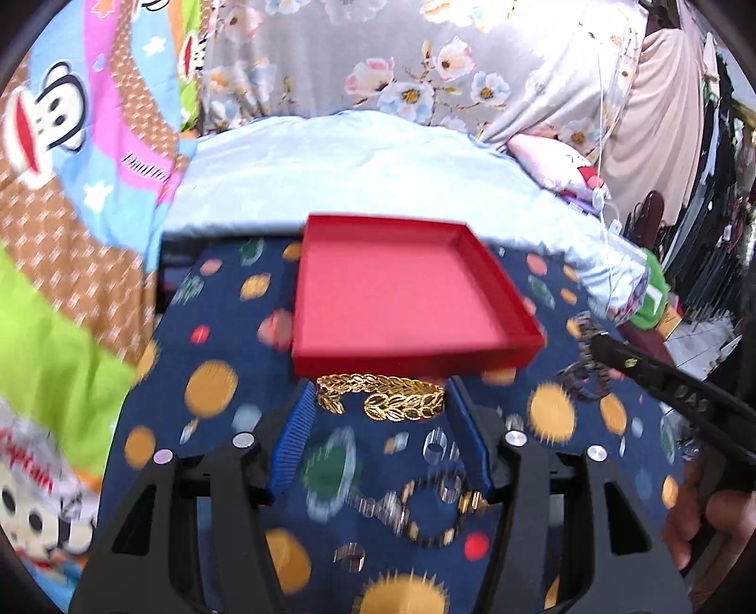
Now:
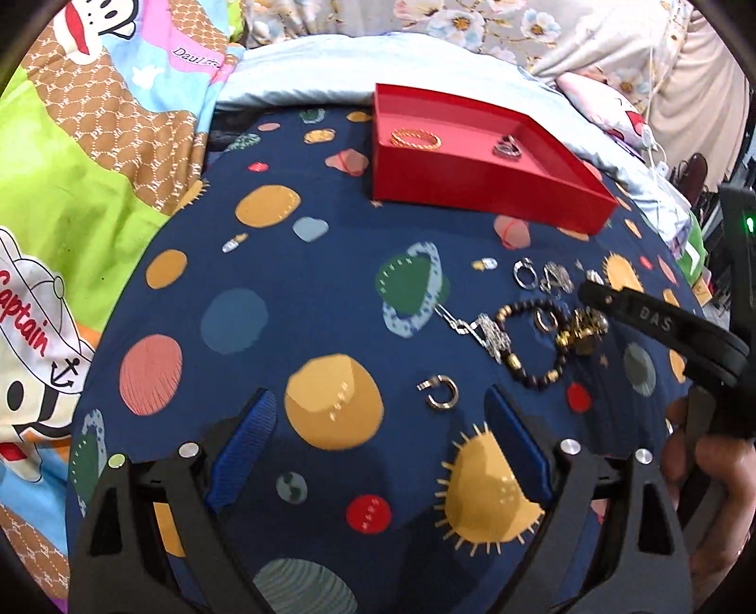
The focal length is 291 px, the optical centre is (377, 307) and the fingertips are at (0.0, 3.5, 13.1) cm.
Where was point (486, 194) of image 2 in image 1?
[401, 369]
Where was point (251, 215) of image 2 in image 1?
[197, 401]
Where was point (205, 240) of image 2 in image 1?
[165, 423]
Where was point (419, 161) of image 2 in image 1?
[331, 360]
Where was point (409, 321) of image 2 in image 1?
[328, 503]
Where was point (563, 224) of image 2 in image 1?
[488, 367]
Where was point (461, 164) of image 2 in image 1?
[371, 357]
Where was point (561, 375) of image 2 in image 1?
[459, 531]
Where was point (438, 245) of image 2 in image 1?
[355, 428]
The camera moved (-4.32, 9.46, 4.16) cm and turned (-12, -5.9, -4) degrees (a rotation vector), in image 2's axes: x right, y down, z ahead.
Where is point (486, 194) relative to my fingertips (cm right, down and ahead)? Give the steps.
Same point in image 1: (401, 369)
Lens distortion: too large to triangulate
Depth ≈ 21.2 cm
Right of the camera ≈ 8.9 cm
Down from the camera ≈ -9.2 cm
From the fingertips = (right, down, depth) − fingertips = (8.9, -9.2, 21.2) − (0.0, 3.5, 13.1) = (8.9, -12.7, 8.1) cm
Between the fingers? no
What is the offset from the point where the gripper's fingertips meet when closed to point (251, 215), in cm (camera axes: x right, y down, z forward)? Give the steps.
Same point in image 1: (197, 401)
Lens distortion: too large to triangulate
Depth ≈ 20.1 cm
Right of the camera ≈ -9.7 cm
Down from the camera ≈ -7.1 cm
From the fingertips = (right, down, depth) − fingertips = (-9.7, -7.1, 20.1) − (0.0, 3.5, 13.1) = (-9.7, -10.6, 7.0) cm
Between the fingers? no
